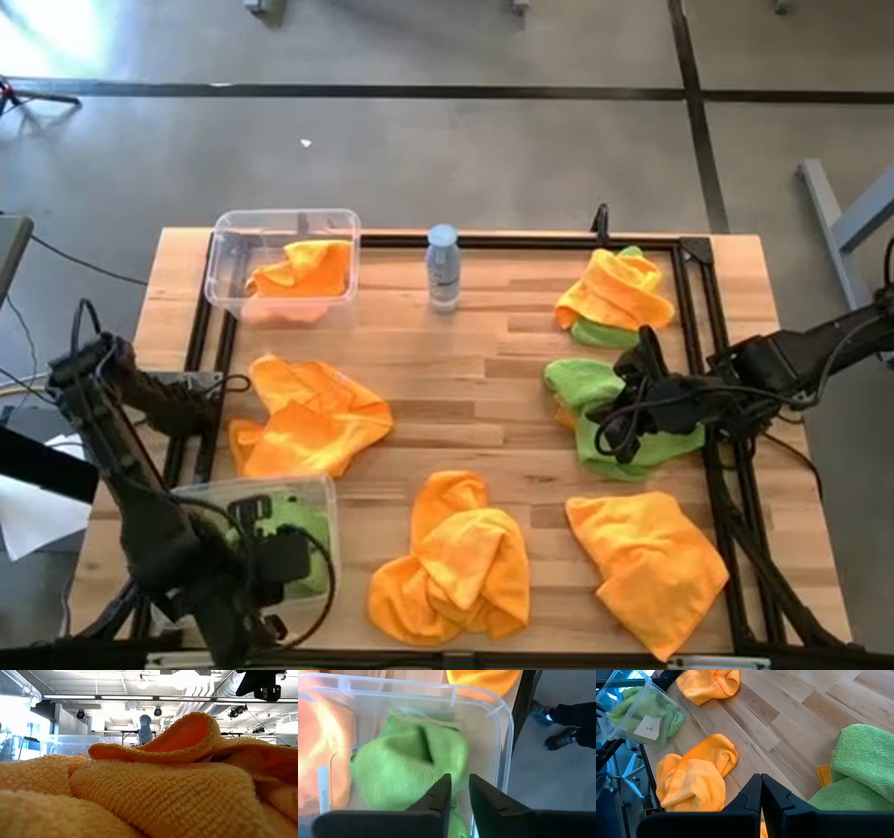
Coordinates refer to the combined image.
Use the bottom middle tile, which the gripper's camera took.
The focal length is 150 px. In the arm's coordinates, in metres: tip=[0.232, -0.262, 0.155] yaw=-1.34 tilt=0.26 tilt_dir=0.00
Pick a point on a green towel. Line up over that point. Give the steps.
Green towel: at (410, 765)
Spot straight below the gripper: (448, 757)
Error right in the picture ≈ -0.048 m
Error up in the picture ≈ 0.003 m
Picture right, in the arm's axes = (cos(yaw), sin(yaw)) = (cos(-1.34), sin(-1.34)) = (0.229, -0.973)
Picture up, in the arm's axes = (-sin(yaw), cos(yaw)) = (0.973, 0.229)
Move = error right · picture right + error up · picture up = -0.048 · (0.229, -0.973) + 0.003 · (0.973, 0.229) = (-0.008, 0.047) m
New position = tip + move = (0.232, -0.262) + (-0.008, 0.047) = (0.224, -0.215) m
Length of the move = √((-0.008)² + 0.047²) = 0.048 m
Lined up already (within 0.02 m)? 0.048 ≥ 0.02, so no
